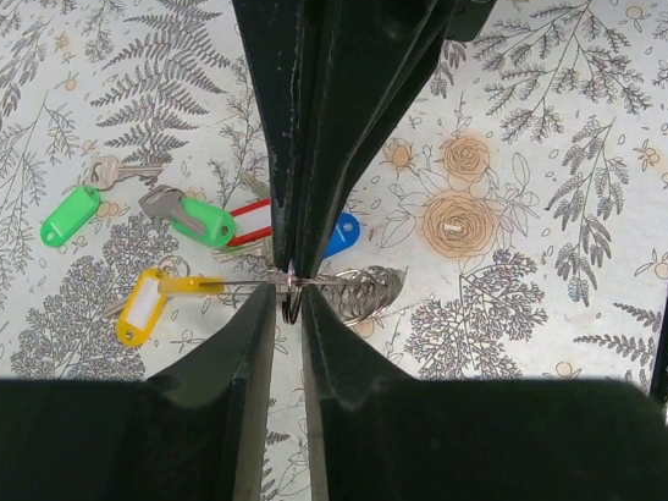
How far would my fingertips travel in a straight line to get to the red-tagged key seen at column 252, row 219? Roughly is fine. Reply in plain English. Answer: Right now, the red-tagged key seen at column 252, row 219 is 14 centimetres from the gripper tips.
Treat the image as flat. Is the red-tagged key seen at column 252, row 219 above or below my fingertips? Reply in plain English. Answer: In the image, the red-tagged key seen at column 252, row 219 is above the fingertips.
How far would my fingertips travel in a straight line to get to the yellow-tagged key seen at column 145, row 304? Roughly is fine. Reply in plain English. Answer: Right now, the yellow-tagged key seen at column 145, row 304 is 16 centimetres from the gripper tips.
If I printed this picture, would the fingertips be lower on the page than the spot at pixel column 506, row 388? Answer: No.
